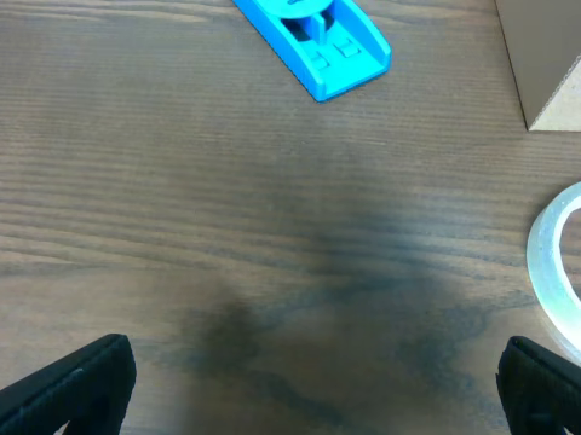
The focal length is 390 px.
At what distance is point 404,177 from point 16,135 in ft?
0.735

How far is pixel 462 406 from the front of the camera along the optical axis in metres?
0.153

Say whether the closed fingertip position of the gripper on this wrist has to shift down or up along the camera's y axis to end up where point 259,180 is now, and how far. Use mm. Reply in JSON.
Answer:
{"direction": "up", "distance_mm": 53}

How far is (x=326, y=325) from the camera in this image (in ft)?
0.566

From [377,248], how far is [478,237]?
0.050m

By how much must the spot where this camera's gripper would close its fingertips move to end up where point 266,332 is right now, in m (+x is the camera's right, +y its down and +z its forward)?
(-0.015, 0.017, 0.078)

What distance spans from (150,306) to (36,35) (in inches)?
8.72

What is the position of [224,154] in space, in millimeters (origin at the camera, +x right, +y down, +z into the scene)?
(-36, -35, 220)

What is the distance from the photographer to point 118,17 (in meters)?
0.282

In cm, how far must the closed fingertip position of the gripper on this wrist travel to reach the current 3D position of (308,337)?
7.8

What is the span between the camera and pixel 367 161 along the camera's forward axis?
0.691 ft

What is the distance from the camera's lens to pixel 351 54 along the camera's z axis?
0.237m

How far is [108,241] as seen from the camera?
0.200m

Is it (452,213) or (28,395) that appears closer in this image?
(28,395)

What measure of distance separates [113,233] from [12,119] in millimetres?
111

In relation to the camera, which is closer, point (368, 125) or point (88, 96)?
point (368, 125)

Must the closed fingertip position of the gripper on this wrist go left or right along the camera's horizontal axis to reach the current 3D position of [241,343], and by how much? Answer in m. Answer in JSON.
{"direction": "left", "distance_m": 0.026}

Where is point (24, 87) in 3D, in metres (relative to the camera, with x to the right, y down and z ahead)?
(-0.167, -0.082, 0.255)

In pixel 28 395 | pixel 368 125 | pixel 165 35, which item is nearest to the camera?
pixel 28 395

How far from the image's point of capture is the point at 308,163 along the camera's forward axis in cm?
21.3

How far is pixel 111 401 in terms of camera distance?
0.295 ft

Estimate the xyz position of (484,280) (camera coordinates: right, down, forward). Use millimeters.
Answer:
(90, 29, 176)

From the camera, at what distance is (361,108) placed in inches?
8.98

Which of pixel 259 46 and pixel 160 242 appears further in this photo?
pixel 259 46

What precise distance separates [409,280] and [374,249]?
2.2 centimetres

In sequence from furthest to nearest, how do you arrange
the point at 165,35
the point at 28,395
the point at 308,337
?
the point at 165,35
the point at 308,337
the point at 28,395

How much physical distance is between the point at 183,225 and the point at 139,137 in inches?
2.60
